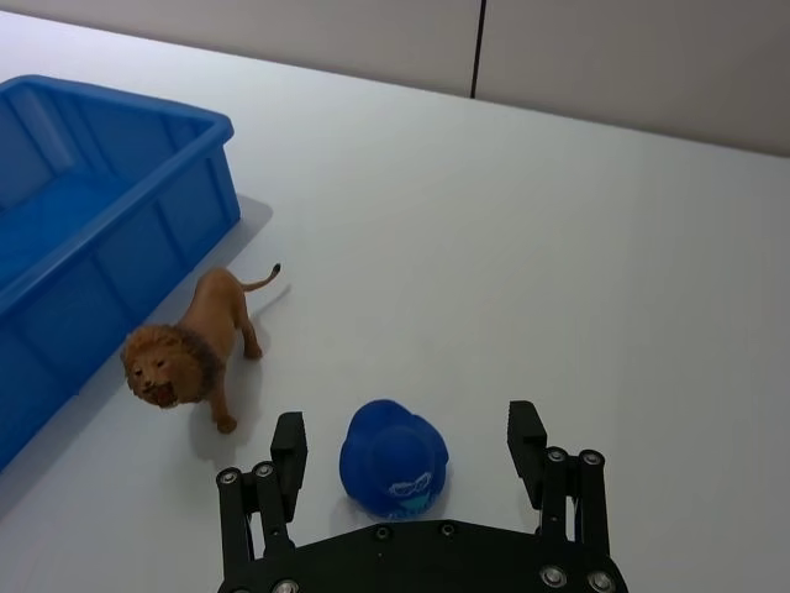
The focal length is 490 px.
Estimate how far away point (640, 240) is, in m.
0.325
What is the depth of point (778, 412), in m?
0.243
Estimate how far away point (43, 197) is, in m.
0.353
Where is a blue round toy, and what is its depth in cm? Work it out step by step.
Location: (393, 462)
Edges: (347, 435), (441, 492)
Size in the image = √((441 - 347)² + (492 - 435)²) = 110 px
Physical size ≈ 4.6 cm
Depth = focal length × physical size / size in the image = 490 × 4.6 / 110 = 20.5 cm
